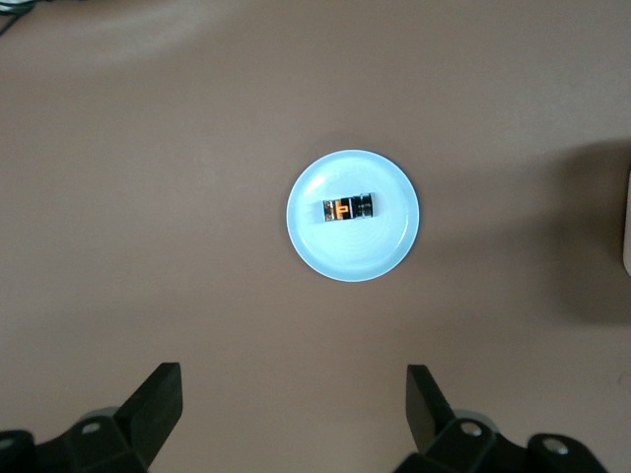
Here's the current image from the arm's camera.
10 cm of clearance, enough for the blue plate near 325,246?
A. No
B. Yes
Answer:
A
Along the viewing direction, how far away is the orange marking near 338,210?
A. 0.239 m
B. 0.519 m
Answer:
B
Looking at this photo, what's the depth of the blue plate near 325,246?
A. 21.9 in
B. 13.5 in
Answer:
A
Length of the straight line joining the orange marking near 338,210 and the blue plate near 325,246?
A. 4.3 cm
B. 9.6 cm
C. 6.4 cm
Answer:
C
